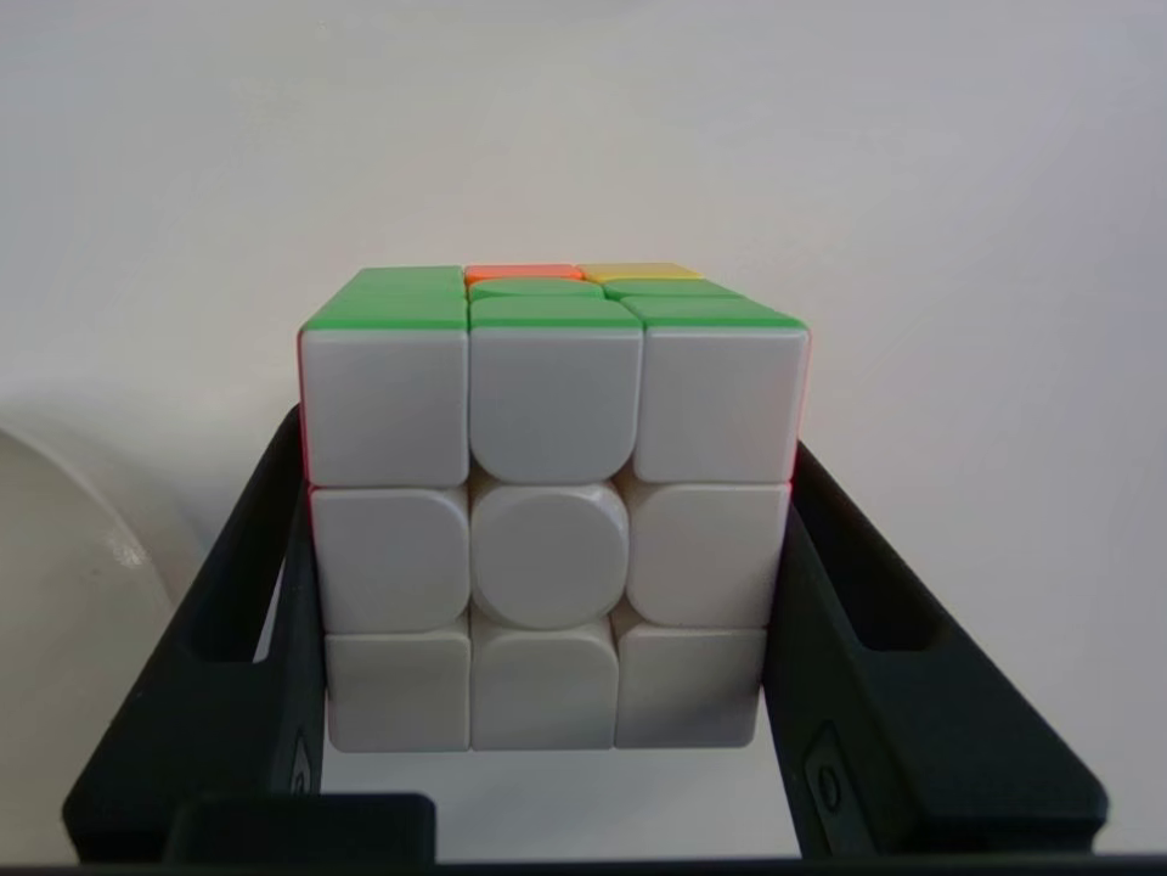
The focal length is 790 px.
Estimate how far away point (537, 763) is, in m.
0.195
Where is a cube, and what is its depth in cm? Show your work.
Position in the image: (552, 344)
Edges: (469, 388), (638, 392)
Span in pixels = √((638 − 469)² + (392 − 388)²) = 169 px
Real span ≈ 2.0 cm
Distance = focal length × real span ÷ span in pixels = 790 × 2.0 ÷ 169 = 9.3 cm
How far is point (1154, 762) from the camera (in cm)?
20.6
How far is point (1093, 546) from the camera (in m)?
0.206
